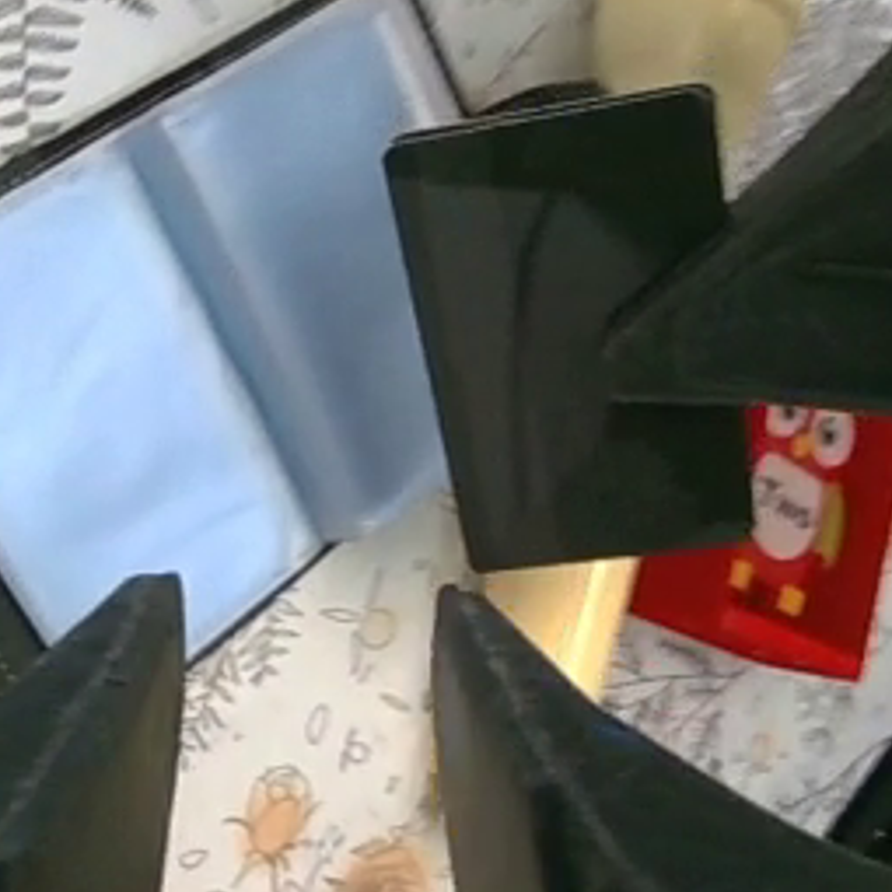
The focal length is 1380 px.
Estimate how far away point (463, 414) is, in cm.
25.0
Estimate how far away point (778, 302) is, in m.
0.224
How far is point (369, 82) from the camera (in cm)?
28.7
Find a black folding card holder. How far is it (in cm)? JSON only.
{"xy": [131, 358], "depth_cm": 26.3}
